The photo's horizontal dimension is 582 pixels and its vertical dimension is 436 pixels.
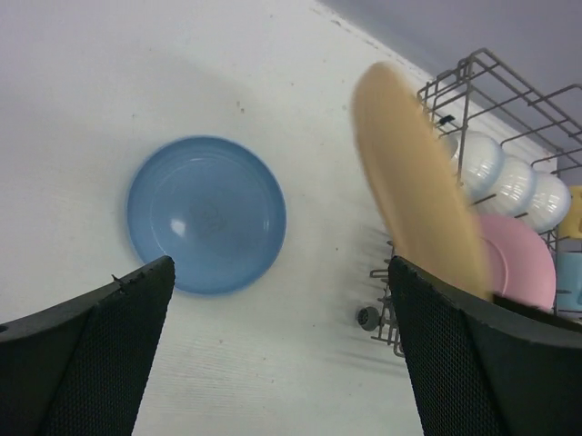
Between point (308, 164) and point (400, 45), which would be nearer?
point (308, 164)

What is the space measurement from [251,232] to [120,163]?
0.584 feet

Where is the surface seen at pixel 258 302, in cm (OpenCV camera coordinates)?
(-5.1, 10.9, 47.2)

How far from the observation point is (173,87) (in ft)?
1.48

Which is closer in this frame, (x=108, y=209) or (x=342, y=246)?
(x=108, y=209)

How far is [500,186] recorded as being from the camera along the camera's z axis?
545mm

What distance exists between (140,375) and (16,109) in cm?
39.6

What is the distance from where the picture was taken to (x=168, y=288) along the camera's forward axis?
141mm

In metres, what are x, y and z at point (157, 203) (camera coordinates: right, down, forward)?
(-0.167, -0.020, 0.424)

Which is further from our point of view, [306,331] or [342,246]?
[342,246]

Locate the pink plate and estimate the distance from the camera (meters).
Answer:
(520, 263), 0.397 meters

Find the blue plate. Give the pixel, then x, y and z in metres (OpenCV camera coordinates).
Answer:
(206,213), at (-0.114, -0.009, 0.450)

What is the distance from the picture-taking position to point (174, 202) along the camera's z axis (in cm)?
43.4

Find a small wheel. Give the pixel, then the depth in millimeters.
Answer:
[368,316], 512 millimeters

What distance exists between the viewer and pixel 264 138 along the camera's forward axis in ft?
1.65

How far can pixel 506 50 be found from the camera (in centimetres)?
62.3

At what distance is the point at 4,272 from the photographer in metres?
0.35

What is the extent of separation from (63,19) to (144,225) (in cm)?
25.5

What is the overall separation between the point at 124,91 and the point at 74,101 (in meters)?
0.06

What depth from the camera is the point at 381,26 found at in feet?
2.06
